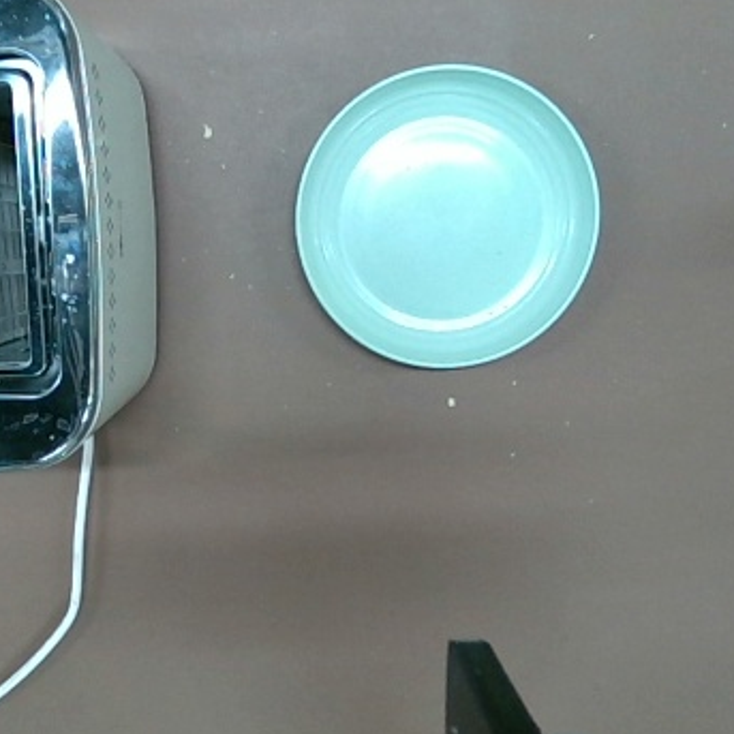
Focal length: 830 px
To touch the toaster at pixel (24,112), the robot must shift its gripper 10 centimetres to the left, 15 centimetres up and 25 centimetres forward.
